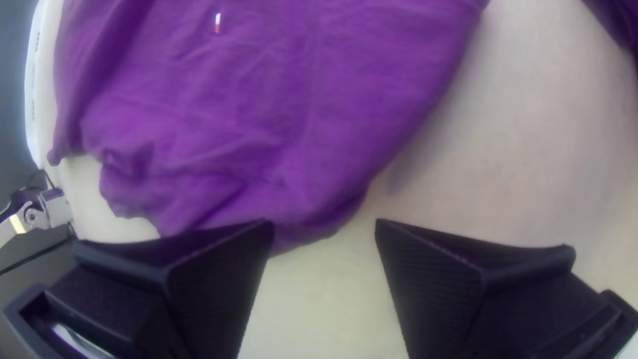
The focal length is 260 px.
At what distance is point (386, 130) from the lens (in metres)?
0.088

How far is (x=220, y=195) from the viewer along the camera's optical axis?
0.127 m

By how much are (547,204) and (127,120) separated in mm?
266

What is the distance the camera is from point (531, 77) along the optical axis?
0.270 feet

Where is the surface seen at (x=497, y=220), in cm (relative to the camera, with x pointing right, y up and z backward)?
(8.8, -2.3, -10.7)

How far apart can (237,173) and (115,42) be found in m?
0.163

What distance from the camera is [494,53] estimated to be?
0.086 metres

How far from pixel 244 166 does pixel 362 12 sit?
88 millimetres

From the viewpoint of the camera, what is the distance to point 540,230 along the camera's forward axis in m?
0.099

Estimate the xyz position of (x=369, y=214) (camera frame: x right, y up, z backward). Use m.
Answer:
(0.025, -0.018, -0.129)

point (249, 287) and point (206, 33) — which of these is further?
point (206, 33)

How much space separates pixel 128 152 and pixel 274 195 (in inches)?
4.14

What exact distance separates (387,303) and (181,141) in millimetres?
155

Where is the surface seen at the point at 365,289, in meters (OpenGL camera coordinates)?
(0.027, -0.066, -0.144)

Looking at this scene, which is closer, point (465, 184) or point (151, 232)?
point (465, 184)

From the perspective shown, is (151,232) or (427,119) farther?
(151,232)

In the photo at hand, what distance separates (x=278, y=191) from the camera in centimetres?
11.5

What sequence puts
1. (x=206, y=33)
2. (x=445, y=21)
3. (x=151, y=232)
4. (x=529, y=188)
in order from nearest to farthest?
1. (x=445, y=21)
2. (x=529, y=188)
3. (x=206, y=33)
4. (x=151, y=232)

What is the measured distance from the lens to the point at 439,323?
5.7 centimetres

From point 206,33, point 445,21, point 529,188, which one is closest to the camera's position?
point 445,21

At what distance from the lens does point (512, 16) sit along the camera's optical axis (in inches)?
3.01

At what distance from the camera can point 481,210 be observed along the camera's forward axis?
0.109 m

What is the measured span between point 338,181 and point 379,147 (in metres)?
0.020
